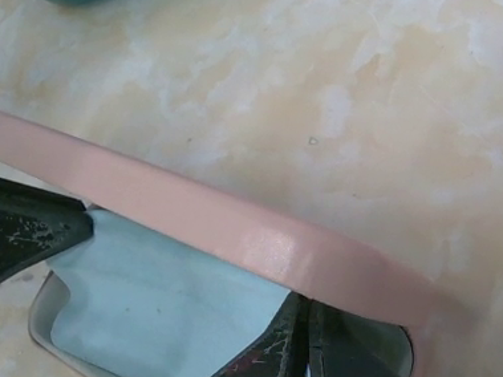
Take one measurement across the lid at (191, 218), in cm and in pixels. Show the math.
Real span ≈ 1.4 cm
Edge pixels: (182, 242), (205, 186)
Span in pixels = √((205 − 182)² + (242 − 186)²) = 61 px
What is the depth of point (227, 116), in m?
0.24
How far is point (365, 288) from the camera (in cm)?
10.7
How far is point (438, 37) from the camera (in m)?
0.21
